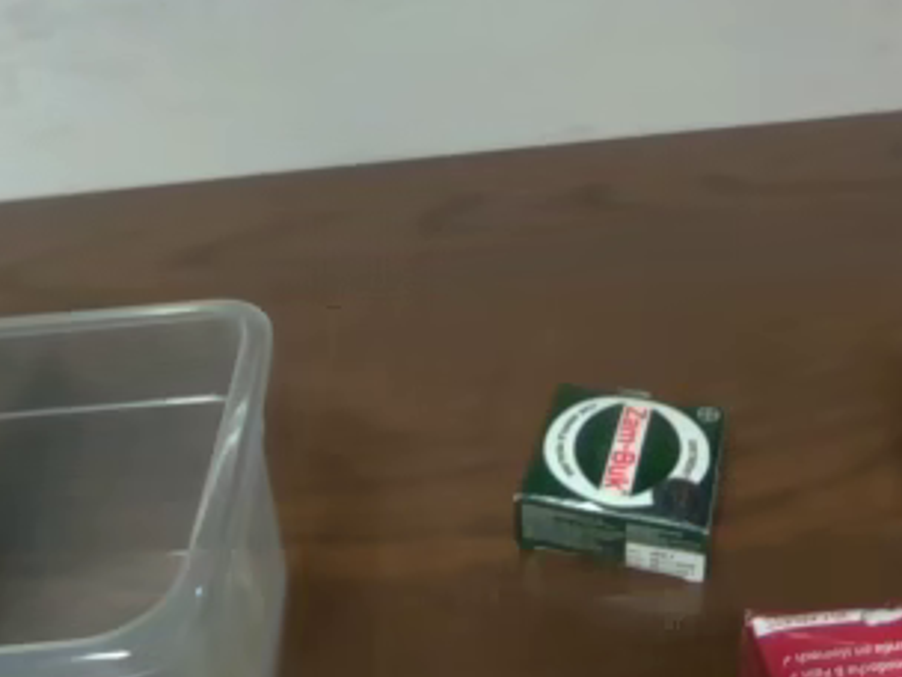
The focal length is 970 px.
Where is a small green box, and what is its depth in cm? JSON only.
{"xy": [618, 488], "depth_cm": 31.1}
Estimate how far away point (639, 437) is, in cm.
33.0
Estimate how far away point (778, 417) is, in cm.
36.9
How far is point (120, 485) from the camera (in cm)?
32.4
